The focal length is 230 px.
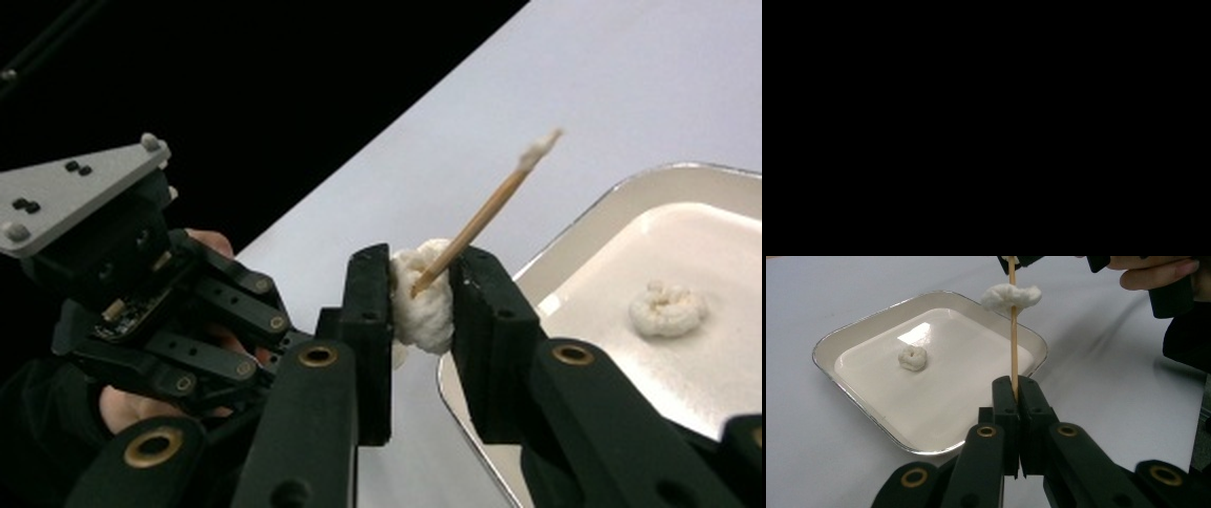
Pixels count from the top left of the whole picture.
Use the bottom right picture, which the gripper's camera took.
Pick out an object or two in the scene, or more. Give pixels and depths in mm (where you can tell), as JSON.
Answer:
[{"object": "thin wooden skewer", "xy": [1014, 345]}, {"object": "white square tray", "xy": [849, 335], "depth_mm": 197}]

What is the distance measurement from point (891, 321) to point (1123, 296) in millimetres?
309

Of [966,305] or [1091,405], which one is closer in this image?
[1091,405]

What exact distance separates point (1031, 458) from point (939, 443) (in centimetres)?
8.9

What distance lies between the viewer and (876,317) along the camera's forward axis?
21.0 cm

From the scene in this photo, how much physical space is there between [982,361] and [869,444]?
10.8 centimetres

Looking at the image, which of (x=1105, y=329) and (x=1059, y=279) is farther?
(x=1059, y=279)

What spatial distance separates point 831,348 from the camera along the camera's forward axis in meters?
0.186

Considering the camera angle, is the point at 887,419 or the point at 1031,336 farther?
the point at 1031,336

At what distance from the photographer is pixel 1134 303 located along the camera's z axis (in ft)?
1.016

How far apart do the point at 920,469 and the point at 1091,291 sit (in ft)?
1.138

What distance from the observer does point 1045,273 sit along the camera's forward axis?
13.83 inches

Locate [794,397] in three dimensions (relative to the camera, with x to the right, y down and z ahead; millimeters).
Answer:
(-142, 11, 166)

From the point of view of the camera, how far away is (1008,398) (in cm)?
8.6

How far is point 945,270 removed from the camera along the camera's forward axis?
329 mm

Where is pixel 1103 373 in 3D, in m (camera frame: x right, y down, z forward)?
(0.106, -0.007, 0.211)

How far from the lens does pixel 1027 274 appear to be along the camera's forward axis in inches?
13.54

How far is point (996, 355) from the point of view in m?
0.211
